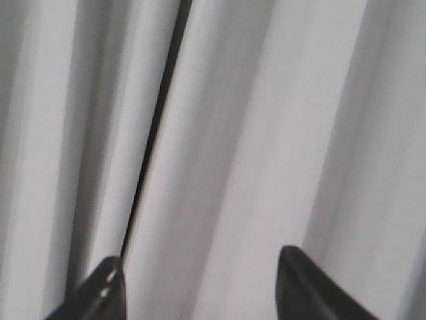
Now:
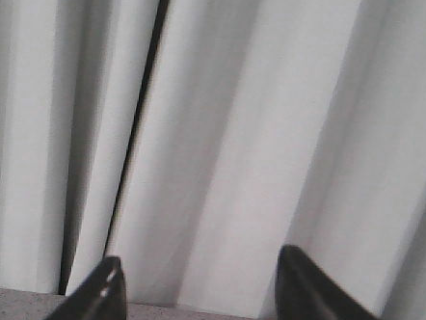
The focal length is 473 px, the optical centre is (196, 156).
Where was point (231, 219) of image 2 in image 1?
[230, 290]
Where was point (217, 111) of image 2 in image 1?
[213, 184]
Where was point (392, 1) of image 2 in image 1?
[372, 83]
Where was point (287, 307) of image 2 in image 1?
on the gripper
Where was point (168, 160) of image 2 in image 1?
[167, 232]
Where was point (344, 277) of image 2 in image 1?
out of view
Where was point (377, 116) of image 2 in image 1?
[366, 187]
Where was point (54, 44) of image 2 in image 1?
[61, 126]
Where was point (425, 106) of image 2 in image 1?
[410, 178]
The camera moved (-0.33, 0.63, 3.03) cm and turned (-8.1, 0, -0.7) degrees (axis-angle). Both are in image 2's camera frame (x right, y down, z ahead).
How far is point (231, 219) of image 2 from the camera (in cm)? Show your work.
Same point in image 1: (230, 290)
Lens distortion: small
With the camera's turn undone = (230, 290) rotated by (8.1, 0, 0.7) degrees = (228, 220)
Parallax in x = 228 − 231 = -3 px, too small to triangulate
Depth ≈ 65.8 cm
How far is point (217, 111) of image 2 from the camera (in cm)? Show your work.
Same point in image 1: (213, 184)
Lens distortion: small
With the camera's turn undone = (213, 184) rotated by (8.1, 0, 0.7) degrees = (213, 117)
Parallax in y = 117 − 111 = 6 px, too small to triangulate
Depth ≈ 60.2 cm
